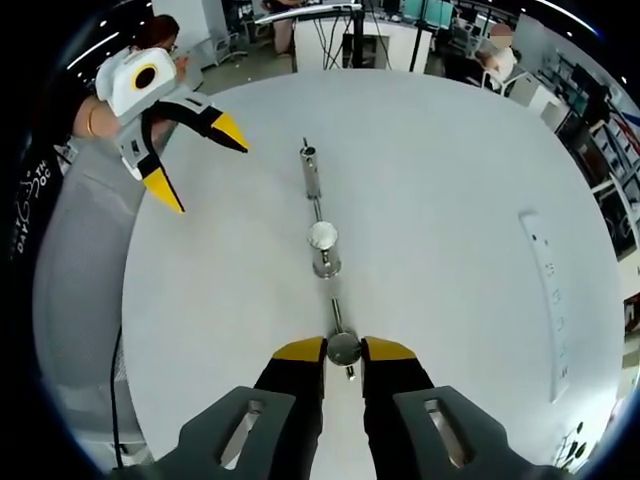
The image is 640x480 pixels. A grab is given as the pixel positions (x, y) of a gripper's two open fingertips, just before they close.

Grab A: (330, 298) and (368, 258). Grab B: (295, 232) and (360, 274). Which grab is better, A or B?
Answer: B

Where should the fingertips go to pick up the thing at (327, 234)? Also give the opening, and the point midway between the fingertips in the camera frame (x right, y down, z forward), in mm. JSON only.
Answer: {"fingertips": [[306, 272], [345, 237]], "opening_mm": 41, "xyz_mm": [-5, 7, 159]}

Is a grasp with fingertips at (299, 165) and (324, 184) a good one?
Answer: Yes

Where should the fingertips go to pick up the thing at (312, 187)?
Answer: [[292, 177], [329, 172]]

